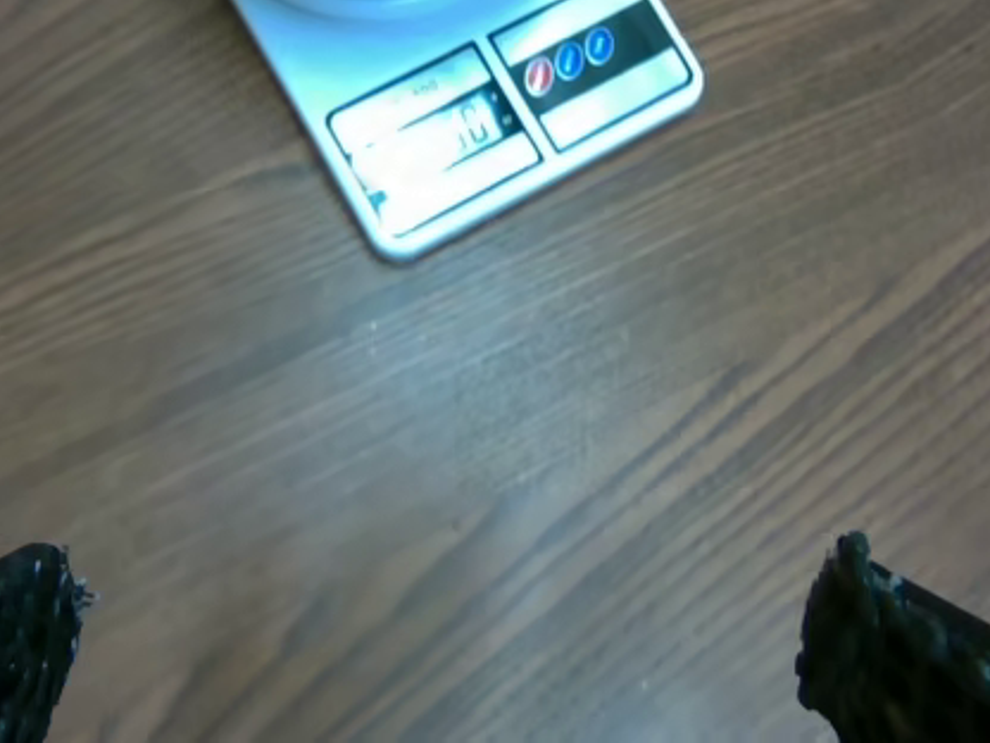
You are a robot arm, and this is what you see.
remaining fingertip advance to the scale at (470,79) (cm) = 24
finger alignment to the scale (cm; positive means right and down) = (1, -2)
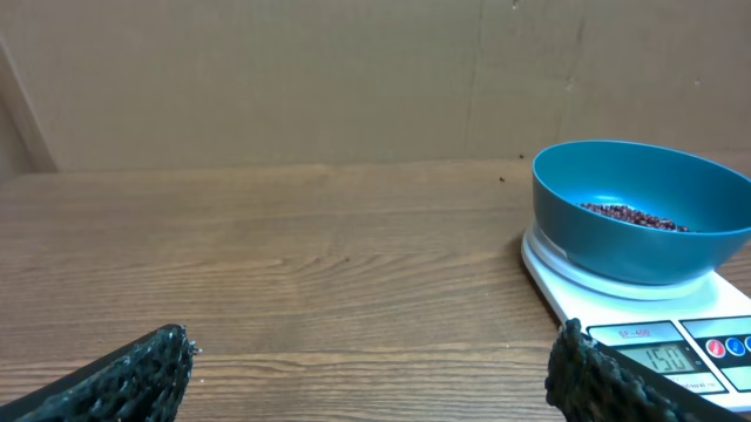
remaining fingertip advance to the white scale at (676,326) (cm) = 15
